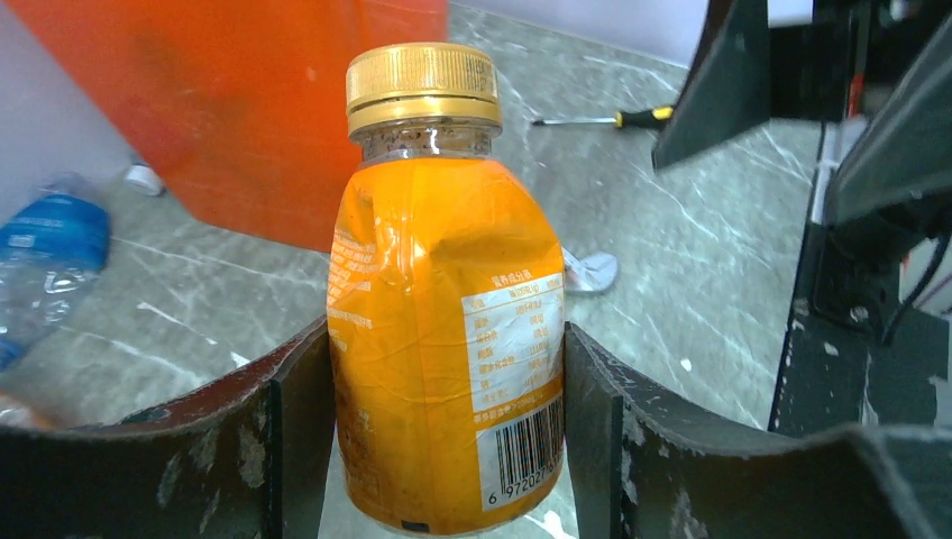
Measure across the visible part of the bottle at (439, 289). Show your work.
Physical size ≈ 6.1 cm
Edge pixels: (328, 289), (564, 289)
Size in the image = 564 - 328 = 236 px
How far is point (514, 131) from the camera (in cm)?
58.2
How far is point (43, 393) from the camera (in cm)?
40.5
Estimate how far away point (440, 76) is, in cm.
11.6
